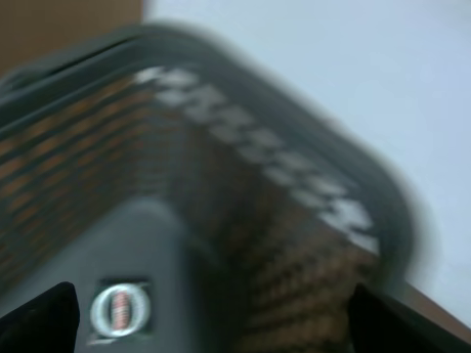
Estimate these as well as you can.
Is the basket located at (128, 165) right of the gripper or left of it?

Left

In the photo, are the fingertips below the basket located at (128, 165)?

Yes

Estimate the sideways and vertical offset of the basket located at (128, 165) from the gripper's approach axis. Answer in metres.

Left 0.101 m, down 0.085 m

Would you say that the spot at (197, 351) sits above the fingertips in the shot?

No

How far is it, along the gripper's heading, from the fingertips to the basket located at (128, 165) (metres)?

0.304 m

